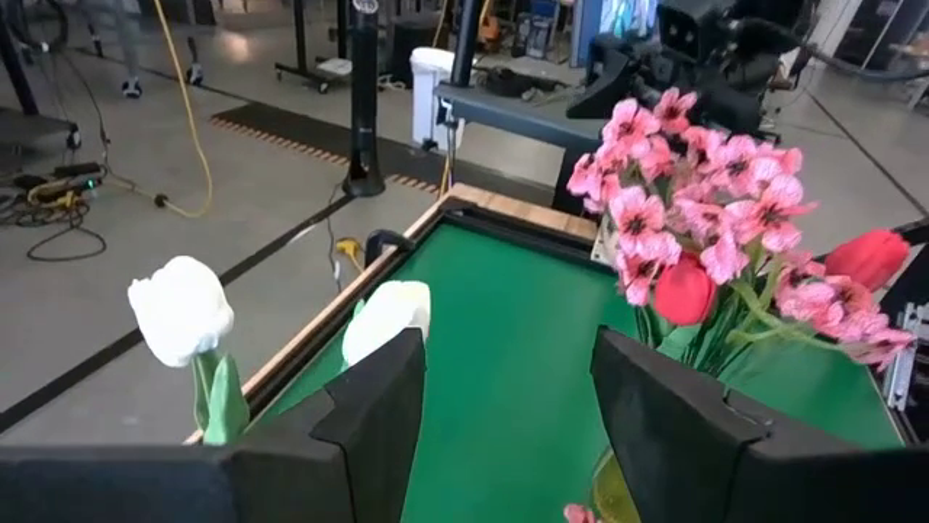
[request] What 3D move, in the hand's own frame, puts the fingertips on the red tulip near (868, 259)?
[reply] 24.8cm right, 4.3cm down and 18.9cm forward
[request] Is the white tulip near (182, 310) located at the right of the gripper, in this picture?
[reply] no
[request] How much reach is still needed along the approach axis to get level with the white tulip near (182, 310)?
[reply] roughly 8.3cm
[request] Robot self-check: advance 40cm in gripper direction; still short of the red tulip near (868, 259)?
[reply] no
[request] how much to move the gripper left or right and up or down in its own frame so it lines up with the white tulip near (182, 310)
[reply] 13.2cm left and 3.0cm down
